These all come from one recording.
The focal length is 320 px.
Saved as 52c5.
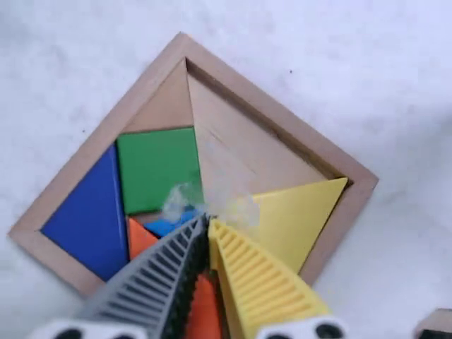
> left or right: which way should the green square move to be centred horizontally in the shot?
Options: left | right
right
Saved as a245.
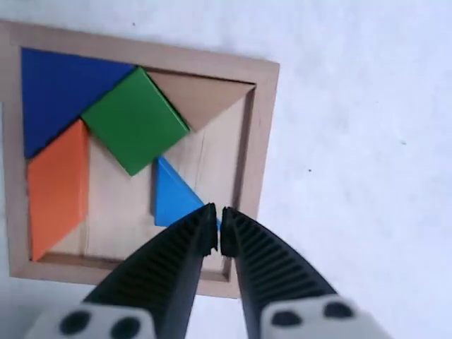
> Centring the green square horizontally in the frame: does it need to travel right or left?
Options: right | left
right
